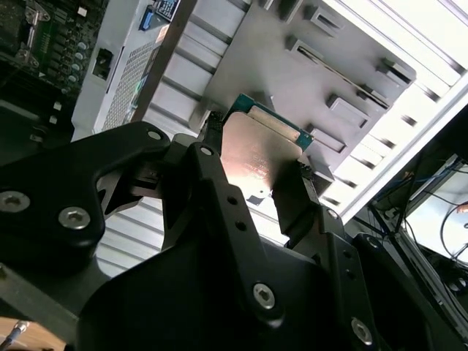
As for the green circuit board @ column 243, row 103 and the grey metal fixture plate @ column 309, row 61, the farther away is the grey metal fixture plate.
